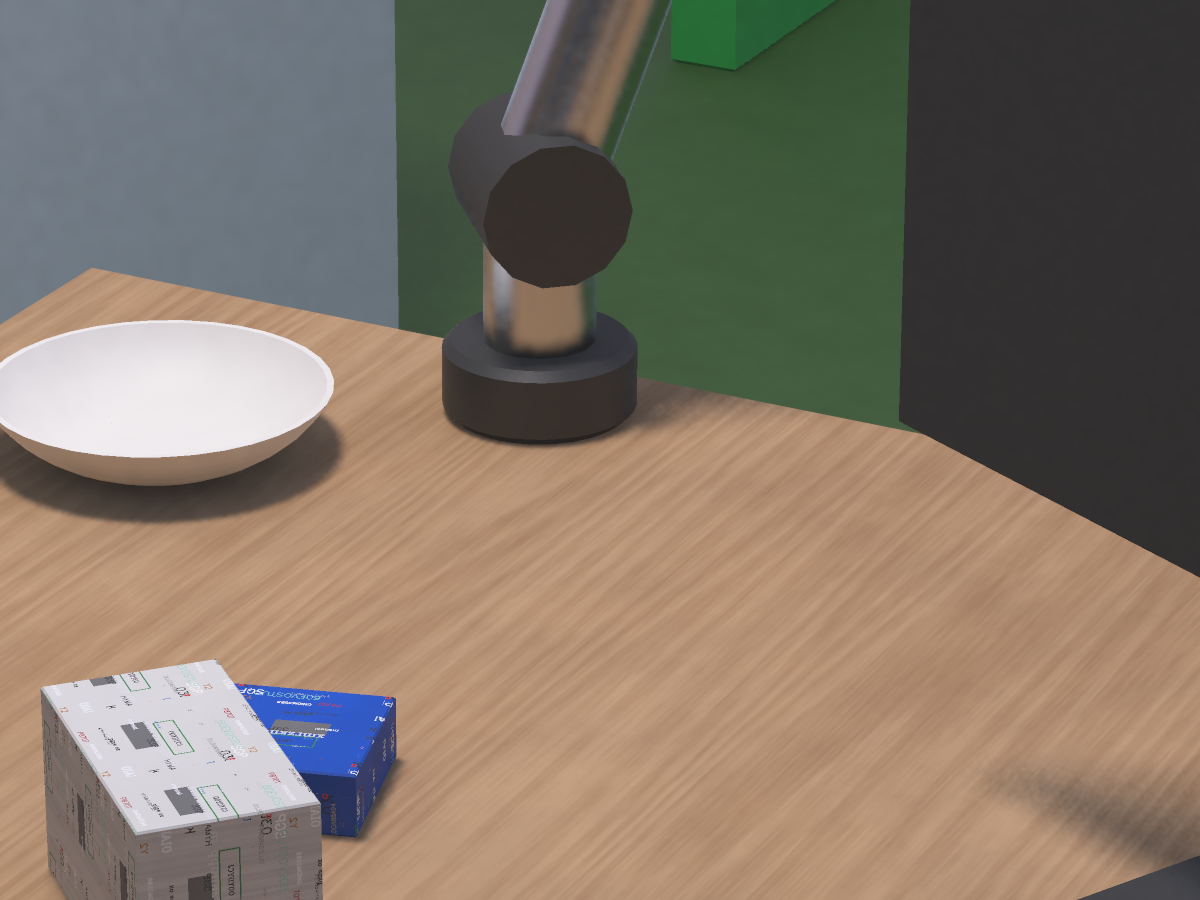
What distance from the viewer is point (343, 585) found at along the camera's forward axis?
7.351 ft

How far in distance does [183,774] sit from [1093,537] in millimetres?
521

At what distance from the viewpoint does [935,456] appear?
236.4cm

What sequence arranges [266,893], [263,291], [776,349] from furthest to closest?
[776,349]
[263,291]
[266,893]

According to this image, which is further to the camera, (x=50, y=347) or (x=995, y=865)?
(x=50, y=347)

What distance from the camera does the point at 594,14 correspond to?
2318mm

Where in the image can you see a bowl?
(161,399)

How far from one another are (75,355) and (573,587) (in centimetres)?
29.6

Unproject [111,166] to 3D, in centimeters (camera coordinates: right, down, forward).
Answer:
(-31.7, -18.4, 349.1)

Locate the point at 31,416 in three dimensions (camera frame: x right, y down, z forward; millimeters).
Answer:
(-250, -15, 2369)

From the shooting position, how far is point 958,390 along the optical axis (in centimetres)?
200.4

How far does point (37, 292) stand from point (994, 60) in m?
1.580

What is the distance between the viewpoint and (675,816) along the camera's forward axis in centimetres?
205.2

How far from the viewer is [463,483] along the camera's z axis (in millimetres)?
2336

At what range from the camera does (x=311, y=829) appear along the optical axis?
190.1cm

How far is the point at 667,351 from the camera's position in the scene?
4.213 meters

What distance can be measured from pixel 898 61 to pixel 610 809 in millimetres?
2830
